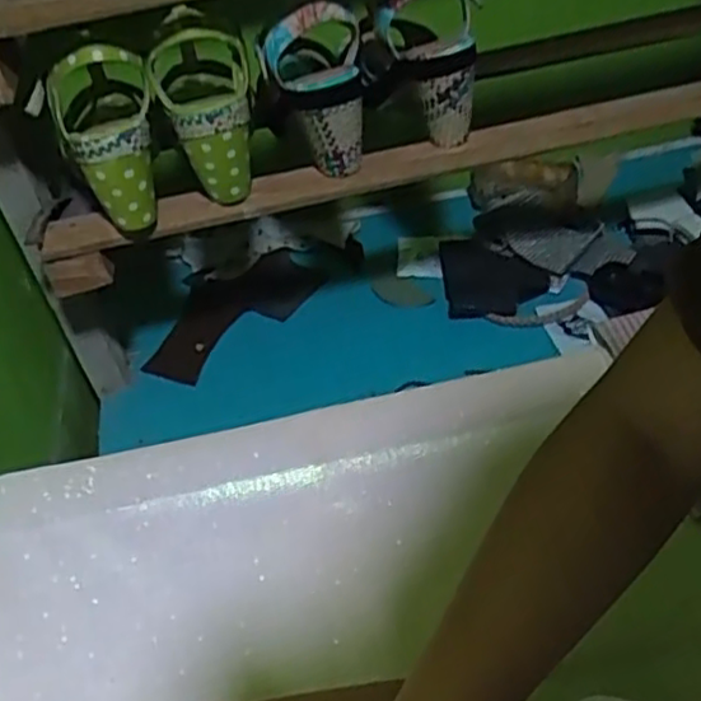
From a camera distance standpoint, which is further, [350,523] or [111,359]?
[111,359]

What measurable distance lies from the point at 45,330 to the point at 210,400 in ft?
0.658

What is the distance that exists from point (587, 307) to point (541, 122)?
0.235m

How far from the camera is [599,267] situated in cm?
88.9

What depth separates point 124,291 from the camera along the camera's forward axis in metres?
1.013

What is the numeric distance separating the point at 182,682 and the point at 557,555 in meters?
0.301

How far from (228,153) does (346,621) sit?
0.361 meters

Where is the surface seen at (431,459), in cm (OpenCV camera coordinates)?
(6.1, 8.1, 60.9)

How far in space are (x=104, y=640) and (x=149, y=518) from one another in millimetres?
88

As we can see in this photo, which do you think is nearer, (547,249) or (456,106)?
(456,106)

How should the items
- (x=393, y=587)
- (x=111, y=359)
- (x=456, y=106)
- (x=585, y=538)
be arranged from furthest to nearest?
(x=111, y=359) → (x=456, y=106) → (x=393, y=587) → (x=585, y=538)

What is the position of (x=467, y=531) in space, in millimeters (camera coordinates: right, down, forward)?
(84, 129, 586)

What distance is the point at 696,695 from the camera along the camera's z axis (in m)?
0.497

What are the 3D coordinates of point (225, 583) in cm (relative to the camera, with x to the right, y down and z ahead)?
(-8.6, 16.1, 56.6)

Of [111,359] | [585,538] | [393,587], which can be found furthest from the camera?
[111,359]

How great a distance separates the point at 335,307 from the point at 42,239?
34.9 cm

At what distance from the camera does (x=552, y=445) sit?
38.0 cm

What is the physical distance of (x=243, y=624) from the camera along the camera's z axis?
55.3 cm

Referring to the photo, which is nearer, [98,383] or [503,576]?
[503,576]

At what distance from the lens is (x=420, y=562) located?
0.577m

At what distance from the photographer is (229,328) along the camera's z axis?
930mm

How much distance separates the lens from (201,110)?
612mm

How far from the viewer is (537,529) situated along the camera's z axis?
355 mm
